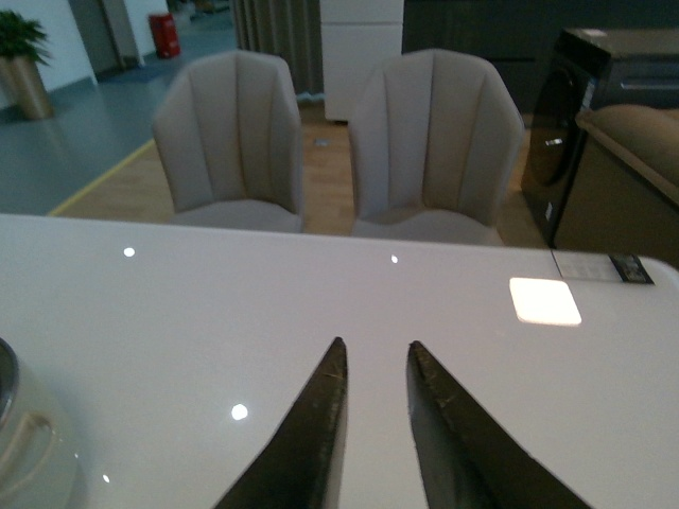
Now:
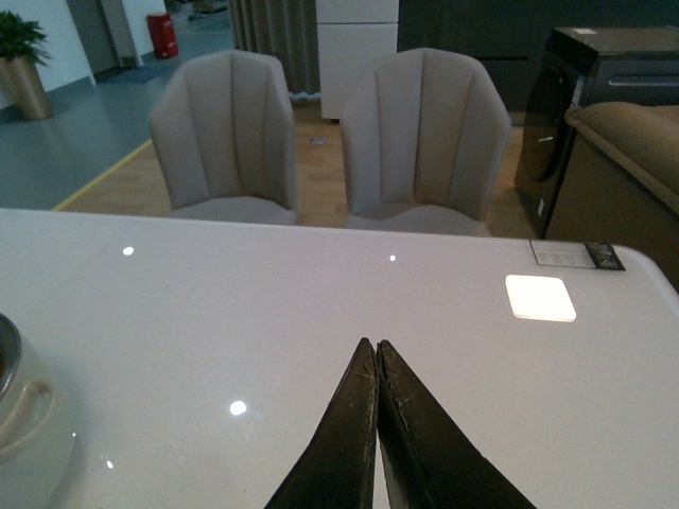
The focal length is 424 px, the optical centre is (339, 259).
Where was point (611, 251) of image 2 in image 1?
[638, 264]
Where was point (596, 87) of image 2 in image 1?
[608, 90]
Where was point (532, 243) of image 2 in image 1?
[553, 254]
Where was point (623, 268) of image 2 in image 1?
[651, 282]
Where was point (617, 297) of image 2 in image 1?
[645, 312]
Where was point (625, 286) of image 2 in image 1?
[651, 299]
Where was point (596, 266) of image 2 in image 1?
[623, 279]
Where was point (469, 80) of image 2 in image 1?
[481, 82]
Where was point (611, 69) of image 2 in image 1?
[623, 71]
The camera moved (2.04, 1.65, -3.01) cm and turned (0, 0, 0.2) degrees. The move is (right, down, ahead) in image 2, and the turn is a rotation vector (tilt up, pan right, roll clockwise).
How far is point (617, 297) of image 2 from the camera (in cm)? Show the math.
Same point in image 1: (645, 312)
Lens distortion: small
Corrected for the turn = (645, 312) rotated by (0, 0, -0.2) degrees = (645, 311)
Parallax in x = 645 - 617 = 28 px
Pixels from centre = 645 - 339 = 306 px
Depth = (focal length · move right - pixels from centre · move ahead) / parallax = (424 · 2.04 - 306 · (-3.01)) / 28 = (864.96 - (-921.06)) / 28 = 1786.02 / 28 = 63.8 cm
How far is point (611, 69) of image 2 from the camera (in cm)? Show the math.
Same point in image 1: (623, 71)
Lens distortion: small
Corrected for the turn = (623, 71) rotated by (0, 0, -0.2) degrees = (622, 70)
Parallax in x = 622 - 611 = 11 px
Pixels from centre = 622 - 339 = 283 px
Depth = (focal length · move right - pixels from centre · move ahead) / parallax = (424 · 2.04 - 283 · (-3.01)) / 11 = (864.96 - (-851.83)) / 11 = 1716.79 / 11 = 156.1 cm
